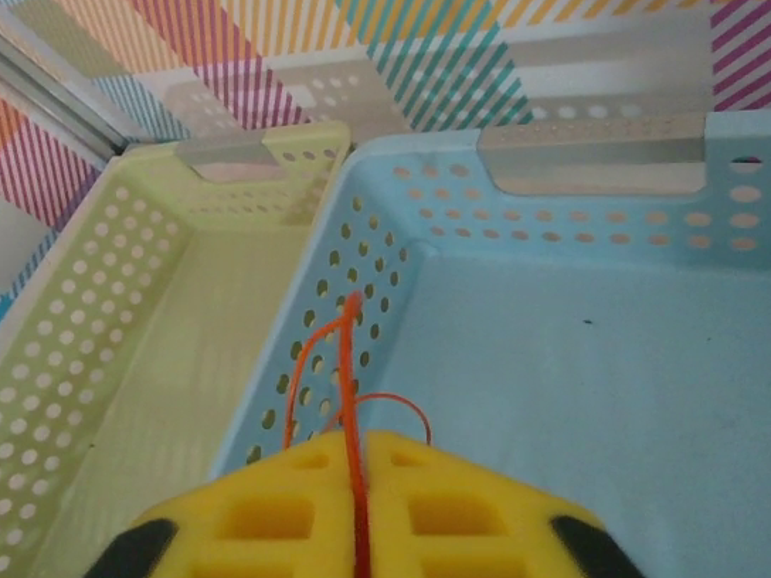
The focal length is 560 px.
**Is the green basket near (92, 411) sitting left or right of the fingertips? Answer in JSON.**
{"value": "left"}

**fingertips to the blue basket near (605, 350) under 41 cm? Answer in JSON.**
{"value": true}

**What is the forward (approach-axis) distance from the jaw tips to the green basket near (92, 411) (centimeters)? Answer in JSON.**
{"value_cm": 22.1}

